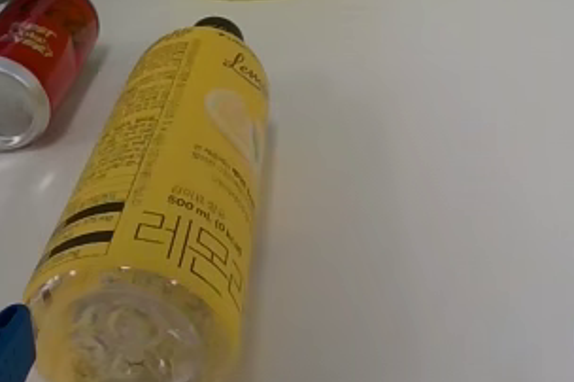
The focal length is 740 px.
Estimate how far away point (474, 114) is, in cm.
37.3
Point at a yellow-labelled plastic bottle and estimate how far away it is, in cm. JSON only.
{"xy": [148, 277], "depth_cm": 19.7}
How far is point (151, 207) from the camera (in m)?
0.216
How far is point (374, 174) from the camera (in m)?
0.334
